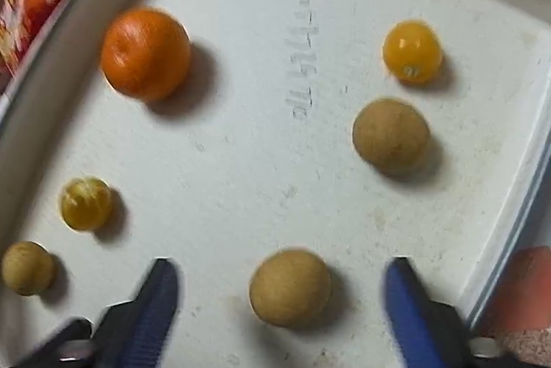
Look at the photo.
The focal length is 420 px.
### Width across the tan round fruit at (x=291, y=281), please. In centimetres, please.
2.5 cm

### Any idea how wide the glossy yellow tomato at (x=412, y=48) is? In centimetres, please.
2.2 cm

